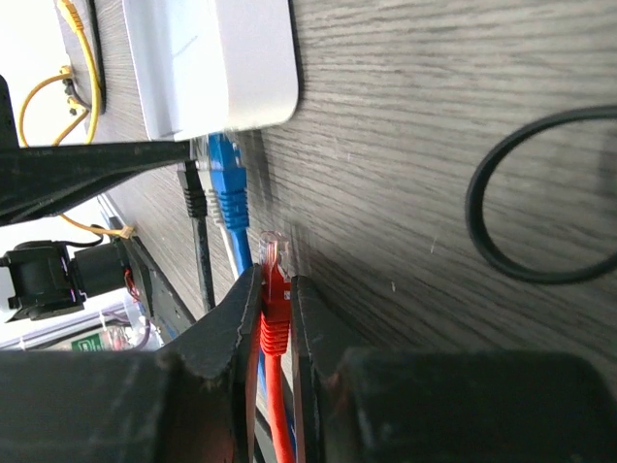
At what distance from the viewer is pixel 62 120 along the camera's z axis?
27.43 inches

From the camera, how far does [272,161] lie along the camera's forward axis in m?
0.15

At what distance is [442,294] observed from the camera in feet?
0.32

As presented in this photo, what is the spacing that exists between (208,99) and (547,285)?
0.322 feet

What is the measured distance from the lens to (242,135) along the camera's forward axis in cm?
16.3

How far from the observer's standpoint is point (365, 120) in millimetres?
102

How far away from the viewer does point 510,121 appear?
72 mm

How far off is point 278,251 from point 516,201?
0.08 metres

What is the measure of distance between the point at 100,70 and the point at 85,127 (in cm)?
28.0

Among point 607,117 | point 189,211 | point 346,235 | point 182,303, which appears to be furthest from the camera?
point 182,303

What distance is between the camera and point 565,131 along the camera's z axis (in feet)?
0.21

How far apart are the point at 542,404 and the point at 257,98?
101 millimetres

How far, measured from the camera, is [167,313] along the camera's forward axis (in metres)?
0.41

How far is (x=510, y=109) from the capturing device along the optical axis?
7.2 centimetres

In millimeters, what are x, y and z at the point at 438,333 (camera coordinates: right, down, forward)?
(30, 24, 100)

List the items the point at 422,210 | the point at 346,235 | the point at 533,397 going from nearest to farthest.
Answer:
the point at 533,397, the point at 422,210, the point at 346,235

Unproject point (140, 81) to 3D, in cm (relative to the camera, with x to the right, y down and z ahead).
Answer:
(-7.2, -6.5, 17.5)

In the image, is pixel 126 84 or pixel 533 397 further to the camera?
pixel 126 84

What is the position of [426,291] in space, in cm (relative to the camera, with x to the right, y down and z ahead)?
(2.7, 1.4, 10.0)

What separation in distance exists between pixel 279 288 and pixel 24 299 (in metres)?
0.42

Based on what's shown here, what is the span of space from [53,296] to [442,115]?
501 mm

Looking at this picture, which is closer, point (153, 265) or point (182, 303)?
point (182, 303)

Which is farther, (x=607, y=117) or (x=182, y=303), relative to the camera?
(x=182, y=303)
